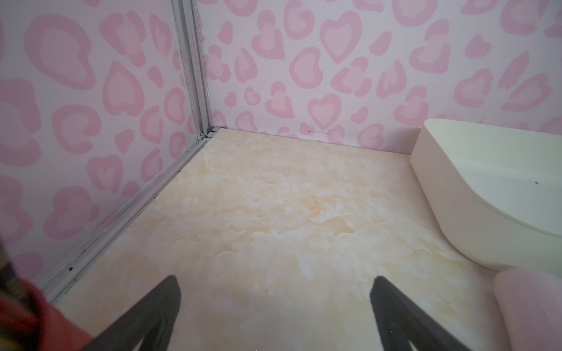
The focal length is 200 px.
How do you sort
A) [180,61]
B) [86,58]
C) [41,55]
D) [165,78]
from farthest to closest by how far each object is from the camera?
[180,61] > [165,78] > [86,58] > [41,55]

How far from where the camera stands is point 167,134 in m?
0.414

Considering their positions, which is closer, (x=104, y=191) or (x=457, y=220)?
(x=457, y=220)

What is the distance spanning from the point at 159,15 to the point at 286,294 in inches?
18.39

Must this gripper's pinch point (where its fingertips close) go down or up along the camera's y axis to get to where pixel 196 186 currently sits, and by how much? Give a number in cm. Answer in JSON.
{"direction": "up", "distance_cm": 3.4}

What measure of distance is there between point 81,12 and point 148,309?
35.2 cm

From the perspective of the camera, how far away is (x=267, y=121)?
481 mm

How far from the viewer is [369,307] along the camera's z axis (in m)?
0.189

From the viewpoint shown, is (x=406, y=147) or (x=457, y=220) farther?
(x=406, y=147)

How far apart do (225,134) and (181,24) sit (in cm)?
21.9

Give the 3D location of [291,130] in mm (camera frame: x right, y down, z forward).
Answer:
(39, -101, 480)

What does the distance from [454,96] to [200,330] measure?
53.3 centimetres

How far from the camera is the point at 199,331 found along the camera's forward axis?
16.8 cm

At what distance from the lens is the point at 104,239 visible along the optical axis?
229 mm

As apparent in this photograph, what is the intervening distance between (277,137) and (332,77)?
0.162 meters

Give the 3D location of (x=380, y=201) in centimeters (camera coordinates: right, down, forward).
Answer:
(16.1, 3.8, 30.0)

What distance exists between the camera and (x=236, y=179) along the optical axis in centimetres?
32.7

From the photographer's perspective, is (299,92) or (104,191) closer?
(104,191)

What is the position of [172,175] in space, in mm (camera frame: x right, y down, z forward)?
(-173, 1, 332)

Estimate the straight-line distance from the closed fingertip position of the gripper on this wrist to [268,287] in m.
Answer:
0.117

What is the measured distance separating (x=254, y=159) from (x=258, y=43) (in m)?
0.224

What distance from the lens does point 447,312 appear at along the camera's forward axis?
188 millimetres

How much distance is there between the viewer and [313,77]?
410 mm

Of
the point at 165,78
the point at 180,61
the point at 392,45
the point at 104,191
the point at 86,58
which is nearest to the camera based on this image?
the point at 86,58

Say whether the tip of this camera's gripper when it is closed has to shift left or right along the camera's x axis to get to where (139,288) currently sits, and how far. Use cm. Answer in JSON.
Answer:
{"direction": "left", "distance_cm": 13.2}

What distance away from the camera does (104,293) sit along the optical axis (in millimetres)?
186

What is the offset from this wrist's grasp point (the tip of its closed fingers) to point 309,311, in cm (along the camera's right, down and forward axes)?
(3.2, 6.9, 8.9)
